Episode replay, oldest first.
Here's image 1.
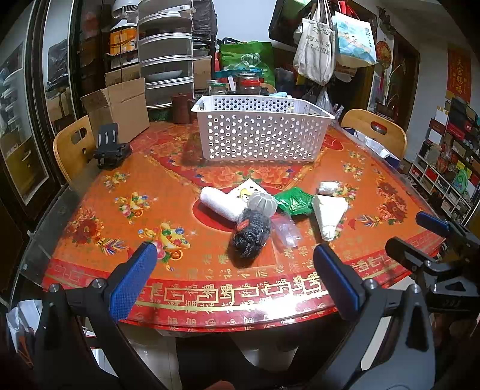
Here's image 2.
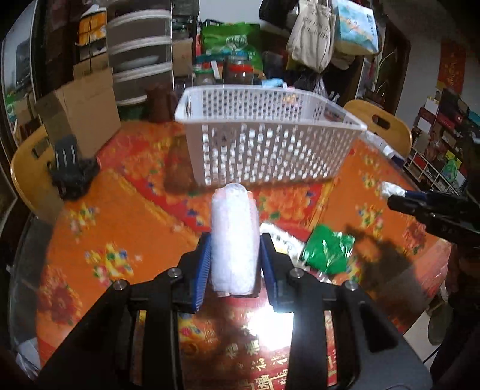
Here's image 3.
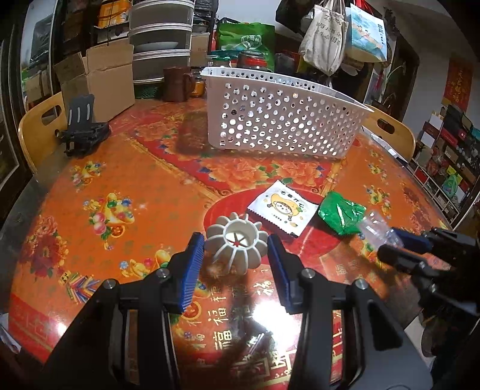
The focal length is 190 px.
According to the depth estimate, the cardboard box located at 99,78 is 27.1 cm from the camera.
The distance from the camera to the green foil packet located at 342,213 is 19.7 cm.
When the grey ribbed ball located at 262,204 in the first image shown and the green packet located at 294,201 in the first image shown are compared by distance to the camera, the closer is the grey ribbed ball.
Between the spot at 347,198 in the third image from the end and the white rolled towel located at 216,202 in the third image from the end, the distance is 25.3 cm.
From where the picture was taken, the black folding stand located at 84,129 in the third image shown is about 23.5 cm away.
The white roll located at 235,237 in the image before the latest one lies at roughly 11.2 cm from the camera.
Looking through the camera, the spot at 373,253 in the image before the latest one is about 21.1 cm away.
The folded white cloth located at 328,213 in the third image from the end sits 24.5 cm from the camera.
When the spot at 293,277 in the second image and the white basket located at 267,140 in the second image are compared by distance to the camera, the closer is the spot at 293,277 in the second image.
